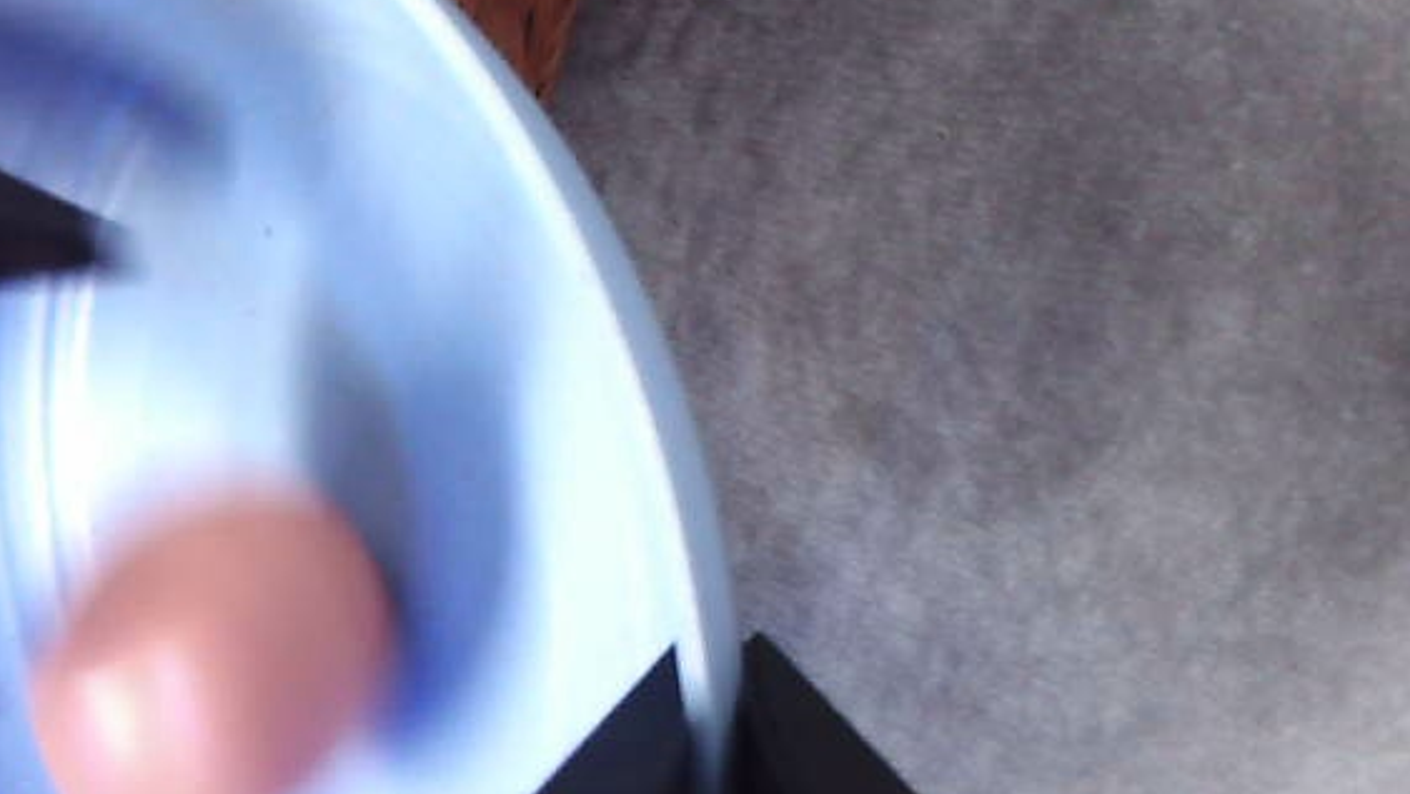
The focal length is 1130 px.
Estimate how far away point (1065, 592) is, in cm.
20.0
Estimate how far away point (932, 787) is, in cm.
21.4
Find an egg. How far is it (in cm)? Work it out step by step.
Location: (226, 649)
Edges: (58, 786), (361, 543)
Span in the image = sqrt((361 - 58)**2 + (786 - 543)**2) = 388 px
Actual span ~ 5.8 cm
Distance from the camera = focal length * actual span / span in the image = 1130 * 5.8 / 388 = 16.9 cm
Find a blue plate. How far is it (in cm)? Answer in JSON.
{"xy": [381, 301], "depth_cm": 16.1}
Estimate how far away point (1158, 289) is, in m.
0.193
